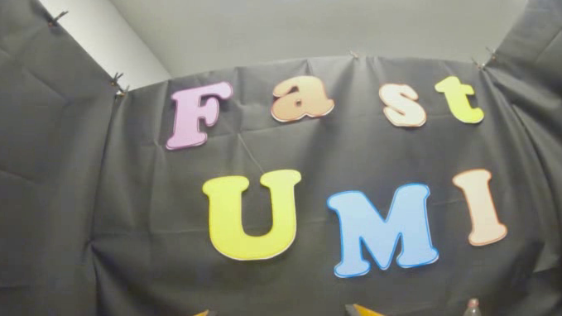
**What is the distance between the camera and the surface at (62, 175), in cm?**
About 75.5cm from the camera.

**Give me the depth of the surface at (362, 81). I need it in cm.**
About 114.1cm.

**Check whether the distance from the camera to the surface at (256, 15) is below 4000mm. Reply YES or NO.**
YES

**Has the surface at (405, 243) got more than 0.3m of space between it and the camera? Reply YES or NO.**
YES

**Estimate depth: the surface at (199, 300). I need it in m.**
It's roughly 0.761m from the lens.

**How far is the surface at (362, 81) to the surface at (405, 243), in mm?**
approx 811mm

